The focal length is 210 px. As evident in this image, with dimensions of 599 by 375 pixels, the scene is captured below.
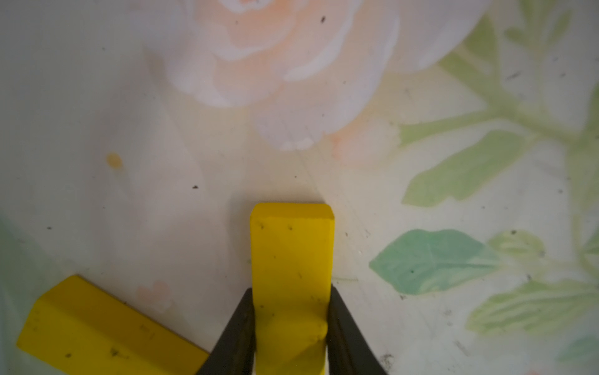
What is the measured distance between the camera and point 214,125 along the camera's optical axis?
0.08 meters

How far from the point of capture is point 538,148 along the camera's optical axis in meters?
0.08

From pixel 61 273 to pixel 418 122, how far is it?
169 mm

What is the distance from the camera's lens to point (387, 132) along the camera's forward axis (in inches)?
3.15

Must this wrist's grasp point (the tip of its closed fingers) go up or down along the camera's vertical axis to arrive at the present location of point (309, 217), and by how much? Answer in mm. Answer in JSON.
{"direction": "up", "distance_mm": 39}

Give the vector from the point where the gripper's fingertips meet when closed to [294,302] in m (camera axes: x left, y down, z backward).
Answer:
(-0.001, -0.007, 0.015)

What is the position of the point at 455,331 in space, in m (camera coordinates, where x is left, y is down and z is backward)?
(-0.078, 0.067, -0.101)

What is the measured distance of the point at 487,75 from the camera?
0.244 feet

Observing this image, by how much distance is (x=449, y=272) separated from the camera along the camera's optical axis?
0.09 m

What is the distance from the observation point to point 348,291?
0.317 ft

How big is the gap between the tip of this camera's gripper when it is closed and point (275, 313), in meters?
0.01

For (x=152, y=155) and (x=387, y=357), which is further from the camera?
(x=387, y=357)

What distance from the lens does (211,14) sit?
0.237 ft

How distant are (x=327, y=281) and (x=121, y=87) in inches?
4.05

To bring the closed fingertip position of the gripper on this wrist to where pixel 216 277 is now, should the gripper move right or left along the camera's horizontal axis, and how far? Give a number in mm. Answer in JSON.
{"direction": "left", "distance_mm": 35}

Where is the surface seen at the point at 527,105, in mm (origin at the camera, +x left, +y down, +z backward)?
(-86, -26, -76)

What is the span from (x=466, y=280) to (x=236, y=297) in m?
0.10

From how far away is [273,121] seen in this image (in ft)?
0.26

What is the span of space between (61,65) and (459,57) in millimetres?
144

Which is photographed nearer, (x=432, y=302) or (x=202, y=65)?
(x=202, y=65)

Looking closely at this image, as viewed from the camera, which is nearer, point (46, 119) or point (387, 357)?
point (46, 119)

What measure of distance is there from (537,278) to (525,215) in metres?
0.03

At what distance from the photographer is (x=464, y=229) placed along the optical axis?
0.09 meters

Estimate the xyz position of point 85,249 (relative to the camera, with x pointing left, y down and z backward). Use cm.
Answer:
(9.4, 2.9, -9.5)

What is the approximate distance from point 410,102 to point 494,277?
84 mm
